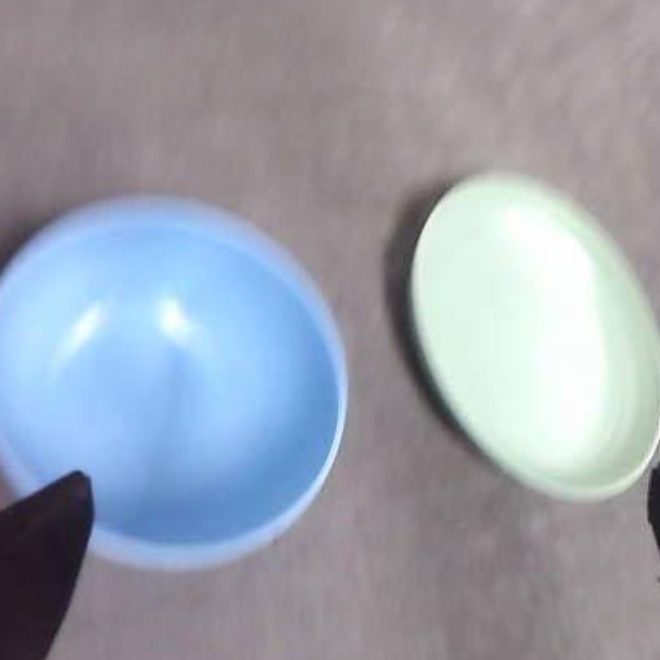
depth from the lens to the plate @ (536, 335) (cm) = 46.6
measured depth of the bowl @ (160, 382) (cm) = 32.8
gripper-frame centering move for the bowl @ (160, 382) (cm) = left: 9.4; down: 7.5
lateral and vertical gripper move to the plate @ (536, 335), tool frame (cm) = right: 9.9; down: 10.9
